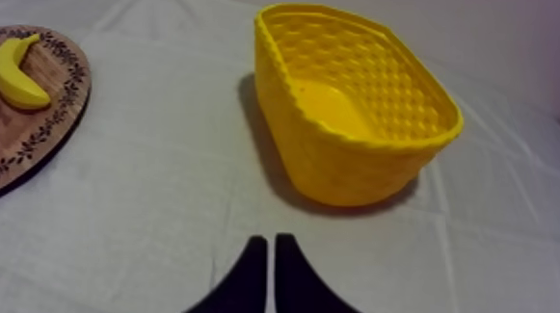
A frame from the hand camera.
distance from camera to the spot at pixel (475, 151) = 0.488 m
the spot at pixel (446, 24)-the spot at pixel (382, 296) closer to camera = the spot at pixel (382, 296)
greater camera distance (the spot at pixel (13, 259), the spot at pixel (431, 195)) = the spot at pixel (431, 195)
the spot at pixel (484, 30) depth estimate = 0.594 m
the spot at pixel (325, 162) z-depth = 0.293 m
